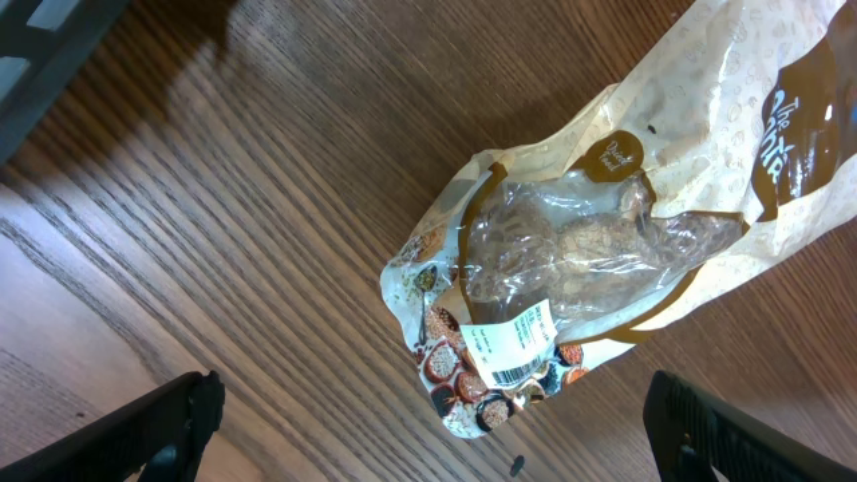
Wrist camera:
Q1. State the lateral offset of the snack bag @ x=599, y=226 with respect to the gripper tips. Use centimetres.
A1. Right by 6.6 cm.

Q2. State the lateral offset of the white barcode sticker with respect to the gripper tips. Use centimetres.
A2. Right by 3.3 cm.

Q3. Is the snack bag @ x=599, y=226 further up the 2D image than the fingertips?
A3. Yes.

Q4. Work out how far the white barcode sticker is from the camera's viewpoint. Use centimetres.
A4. 18.3 cm.

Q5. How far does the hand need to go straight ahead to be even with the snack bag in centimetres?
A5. 8.3 cm.

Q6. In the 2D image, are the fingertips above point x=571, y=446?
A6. Yes.

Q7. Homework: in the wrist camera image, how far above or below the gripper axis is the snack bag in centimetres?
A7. Up by 0.3 cm.

